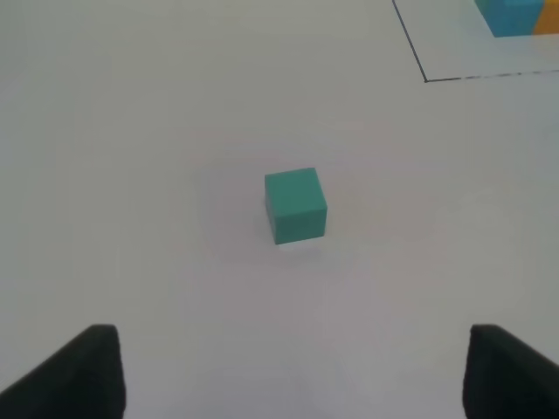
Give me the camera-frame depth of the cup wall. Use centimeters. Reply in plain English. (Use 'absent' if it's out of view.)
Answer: absent
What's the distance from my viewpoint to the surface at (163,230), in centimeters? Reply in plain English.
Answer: Close to 41.1 centimetres.
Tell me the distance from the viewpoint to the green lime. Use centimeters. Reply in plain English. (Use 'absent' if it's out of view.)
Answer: absent
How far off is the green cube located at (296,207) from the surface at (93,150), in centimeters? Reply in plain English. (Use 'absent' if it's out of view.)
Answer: Around 19.5 centimetres, point to point.
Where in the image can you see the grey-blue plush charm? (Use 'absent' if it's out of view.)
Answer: absent
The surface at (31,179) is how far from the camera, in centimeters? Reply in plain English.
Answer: Approximately 43.6 centimetres.
